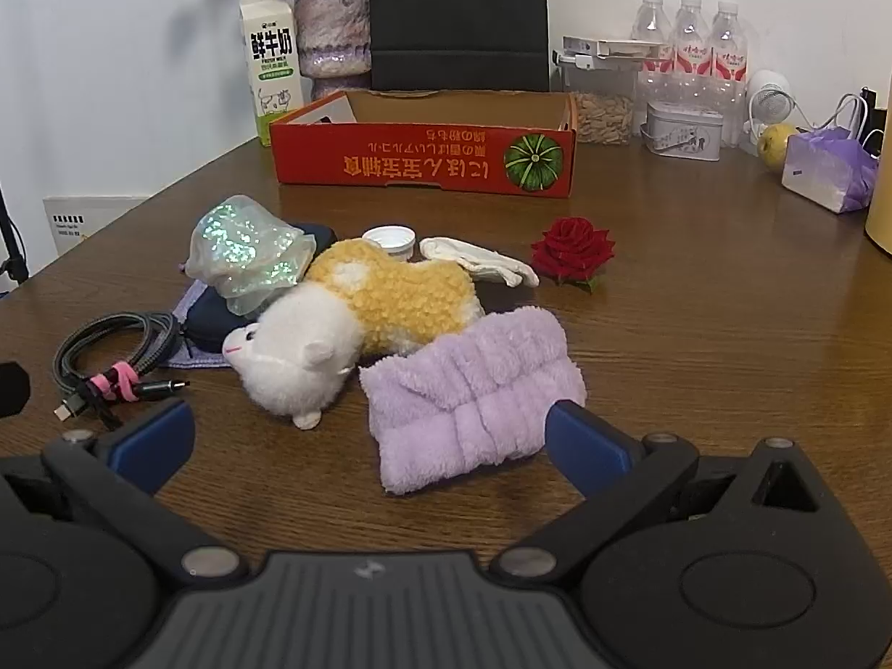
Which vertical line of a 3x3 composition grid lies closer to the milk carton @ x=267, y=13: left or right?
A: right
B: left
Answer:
B: left
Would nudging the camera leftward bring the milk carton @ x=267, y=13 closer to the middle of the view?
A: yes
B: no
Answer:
A: yes
